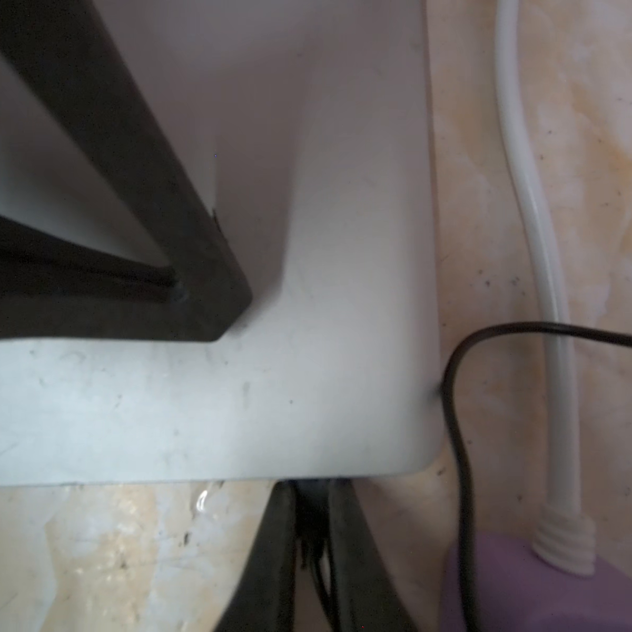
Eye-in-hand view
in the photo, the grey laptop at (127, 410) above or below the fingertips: above
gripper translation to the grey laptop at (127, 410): left: 5cm; up: 3cm; forward: 1cm
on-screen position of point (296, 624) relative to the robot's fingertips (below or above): below
